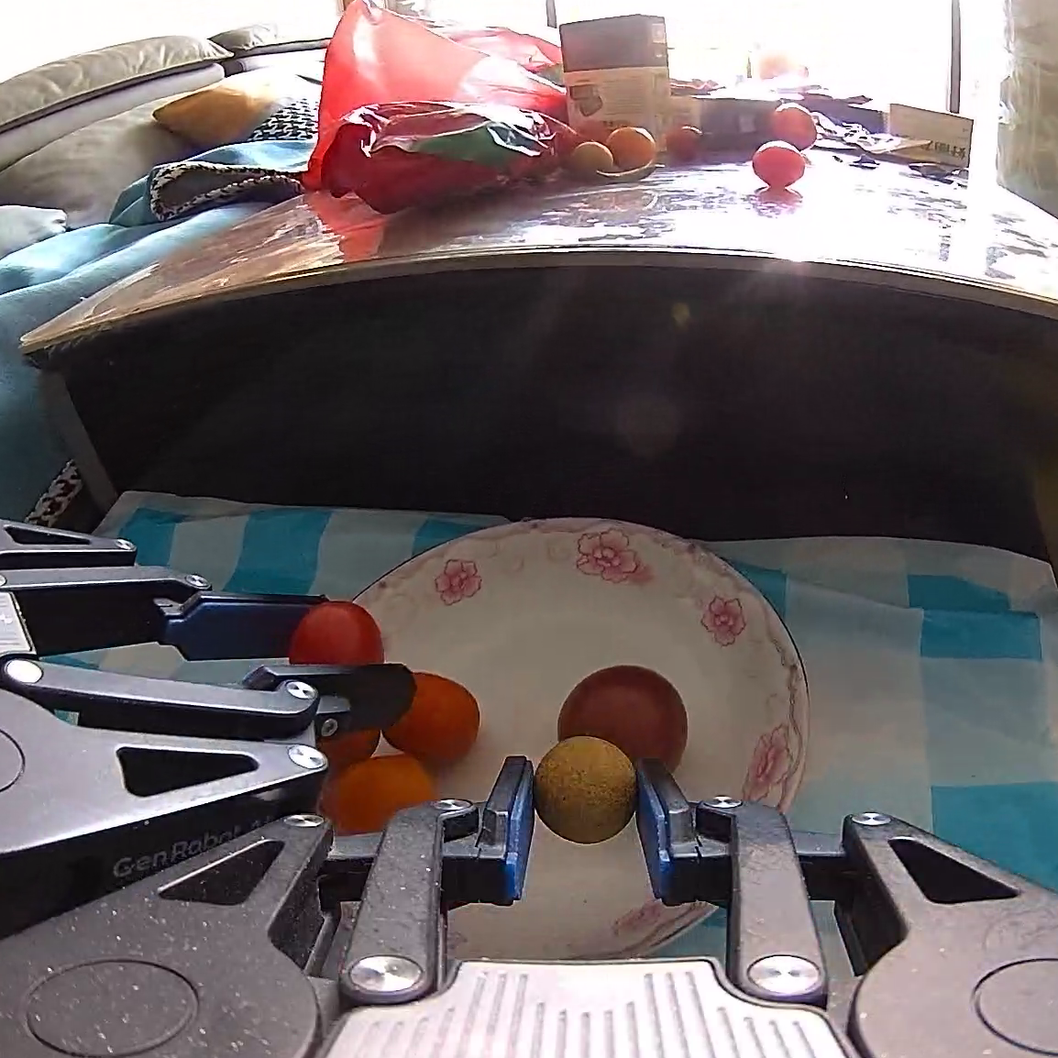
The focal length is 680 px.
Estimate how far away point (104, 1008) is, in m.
0.041
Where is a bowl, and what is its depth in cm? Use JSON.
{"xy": [532, 605], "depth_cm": 26.8}
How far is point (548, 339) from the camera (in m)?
0.238
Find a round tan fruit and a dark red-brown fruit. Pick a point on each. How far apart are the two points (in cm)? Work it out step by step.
Round tan fruit: pixel (584, 788), depth ≈ 12.7 cm
Dark red-brown fruit: pixel (623, 709), depth ≈ 19.5 cm
Difference across the image ≈ 1.2 cm
Depth difference = 19.5 − 12.7 = 6.8 cm
Distance = √(difference across the image² + depth difference²) = √(1.2² + 6.8²) = 6.9 cm
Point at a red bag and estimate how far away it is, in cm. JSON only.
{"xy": [440, 137], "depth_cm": 25.5}
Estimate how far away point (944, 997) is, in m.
0.048
